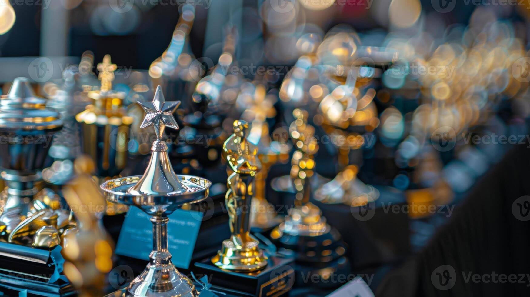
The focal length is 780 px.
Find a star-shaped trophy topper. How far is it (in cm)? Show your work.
Position in the image: (159, 113)
Endpoints: (156, 88), (160, 138)
Size in the image = √((160 - 156)² + (138 - 88)²) = 50 px
Real size ≈ 6.6 cm
Distance from the camera = focal length × real size / size in the image = 780 × 6.6 / 50 = 103.0 cm
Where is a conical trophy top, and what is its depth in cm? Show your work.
Position in the image: (158, 169)
Endpoints: (155, 214), (159, 86)
Size in the image = √((159 - 155)² + (214 - 86)²) = 128 px
Real size ≈ 16.4 cm
Distance from the camera = focal length × real size / size in the image = 780 × 16.4 / 128 = 99.9 cm
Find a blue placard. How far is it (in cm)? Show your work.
Position in the image: (143, 235)
Endpoints: (118, 238), (198, 233)
Size in the image = √((198 - 118)² + (238 - 233)²) = 80 px
Real size ≈ 12.6 cm
Distance from the camera = focal length × real size / size in the image = 780 × 12.6 / 80 = 122.8 cm
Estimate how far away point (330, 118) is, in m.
1.68
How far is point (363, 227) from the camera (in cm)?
148.0
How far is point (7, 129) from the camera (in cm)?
115.8
